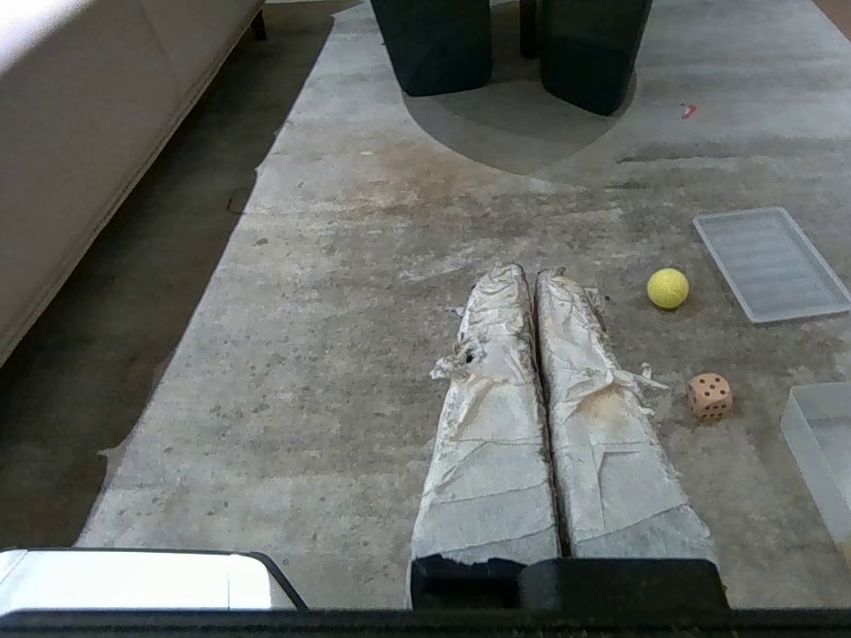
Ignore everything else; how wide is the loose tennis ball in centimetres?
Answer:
about 6.9 cm
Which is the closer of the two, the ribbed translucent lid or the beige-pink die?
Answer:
the beige-pink die
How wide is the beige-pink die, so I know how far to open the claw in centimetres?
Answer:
about 5.9 cm
